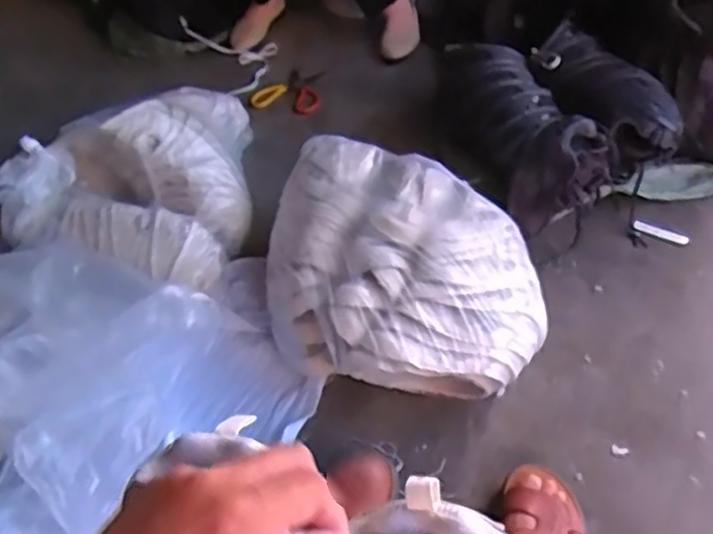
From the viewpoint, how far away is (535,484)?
84.5 centimetres

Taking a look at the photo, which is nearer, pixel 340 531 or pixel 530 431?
pixel 340 531

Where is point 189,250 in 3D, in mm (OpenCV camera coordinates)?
(-260, -26, 1073)

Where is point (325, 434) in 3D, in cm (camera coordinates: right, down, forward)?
(-4.5, 23.8, 98.2)

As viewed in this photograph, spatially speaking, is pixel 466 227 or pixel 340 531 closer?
pixel 340 531

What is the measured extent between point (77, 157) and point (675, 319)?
1.00 meters

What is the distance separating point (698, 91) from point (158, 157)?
899 millimetres

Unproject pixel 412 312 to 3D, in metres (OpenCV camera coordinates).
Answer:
(0.073, 0.060, 0.913)

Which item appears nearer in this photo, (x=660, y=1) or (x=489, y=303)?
(x=489, y=303)

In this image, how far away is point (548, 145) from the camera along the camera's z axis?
3.492 ft

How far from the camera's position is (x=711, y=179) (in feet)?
3.92

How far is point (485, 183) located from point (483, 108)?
5.05 inches

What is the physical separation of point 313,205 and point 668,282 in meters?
0.57

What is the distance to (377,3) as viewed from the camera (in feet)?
5.03

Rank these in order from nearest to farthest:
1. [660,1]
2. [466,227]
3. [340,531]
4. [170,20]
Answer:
[340,531], [466,227], [660,1], [170,20]

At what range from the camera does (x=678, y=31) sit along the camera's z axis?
1.12 m

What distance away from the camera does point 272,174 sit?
147.8 cm

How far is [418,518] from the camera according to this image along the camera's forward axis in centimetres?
39.4

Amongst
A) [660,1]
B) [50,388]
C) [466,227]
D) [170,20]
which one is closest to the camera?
[50,388]

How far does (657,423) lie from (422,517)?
658 millimetres

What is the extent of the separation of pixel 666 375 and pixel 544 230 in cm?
29.4

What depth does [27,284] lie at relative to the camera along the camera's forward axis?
94.9 centimetres

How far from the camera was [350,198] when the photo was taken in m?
1.05
